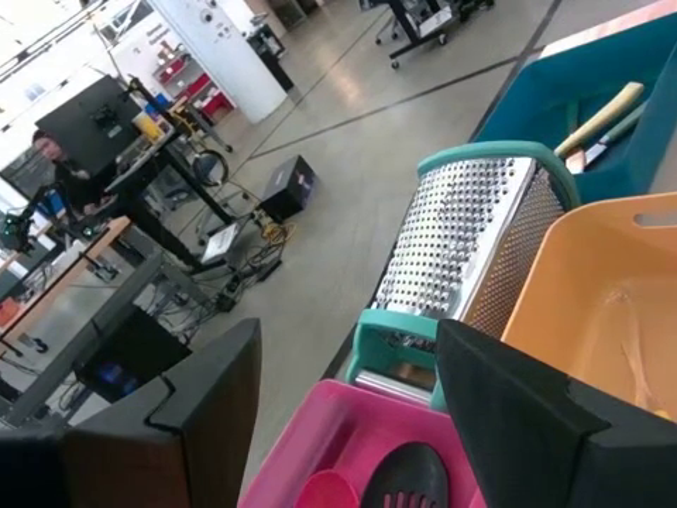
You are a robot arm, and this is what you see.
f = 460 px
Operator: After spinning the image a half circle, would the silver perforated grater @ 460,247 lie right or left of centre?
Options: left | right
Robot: left
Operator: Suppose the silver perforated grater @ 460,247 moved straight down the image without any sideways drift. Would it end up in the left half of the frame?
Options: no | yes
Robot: no
